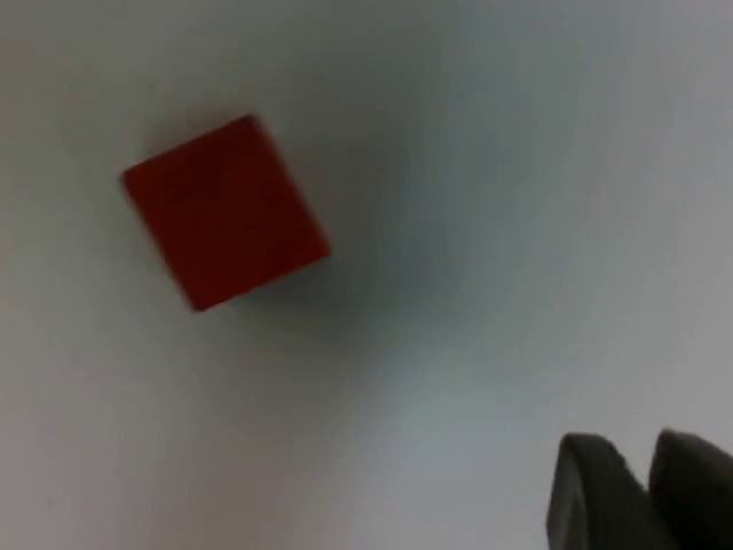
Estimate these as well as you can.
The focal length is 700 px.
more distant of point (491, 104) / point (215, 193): point (491, 104)
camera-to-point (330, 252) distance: 27.6cm
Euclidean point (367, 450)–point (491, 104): 14.6cm
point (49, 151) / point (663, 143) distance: 23.8cm
